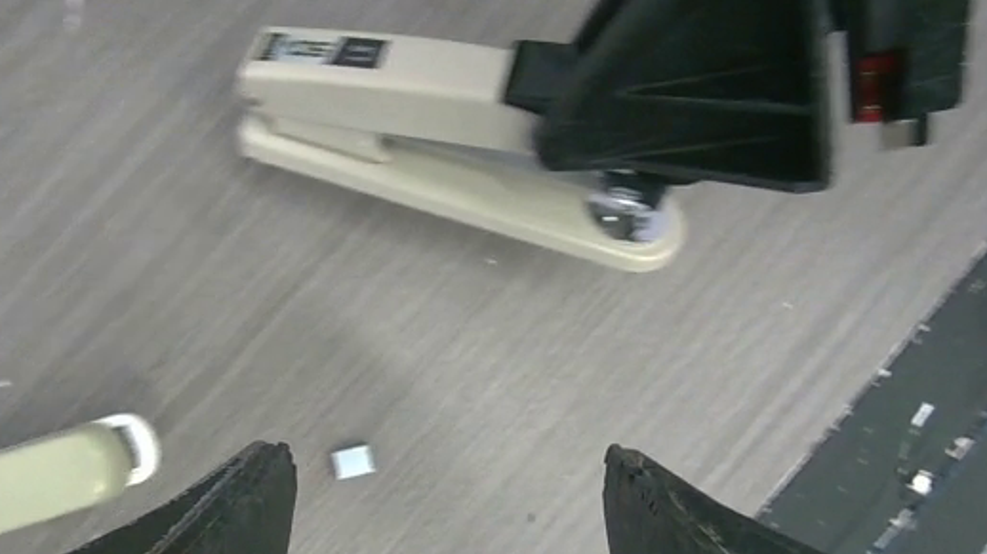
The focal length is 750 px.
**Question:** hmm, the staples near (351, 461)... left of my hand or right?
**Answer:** I'm going with left.

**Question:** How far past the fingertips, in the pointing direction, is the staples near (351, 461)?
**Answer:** 90 millimeters more.

